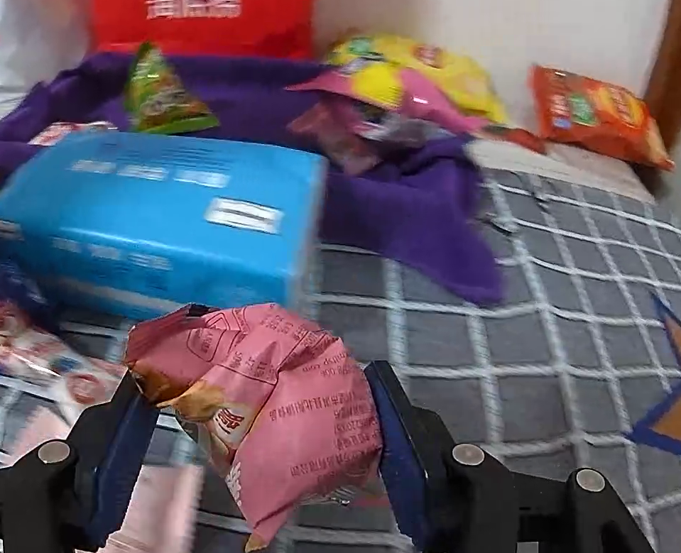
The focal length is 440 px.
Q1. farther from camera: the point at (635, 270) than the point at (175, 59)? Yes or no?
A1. no

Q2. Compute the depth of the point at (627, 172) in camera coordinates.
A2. roughly 41.3 centimetres

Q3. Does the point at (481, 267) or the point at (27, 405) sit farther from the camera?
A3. the point at (481, 267)

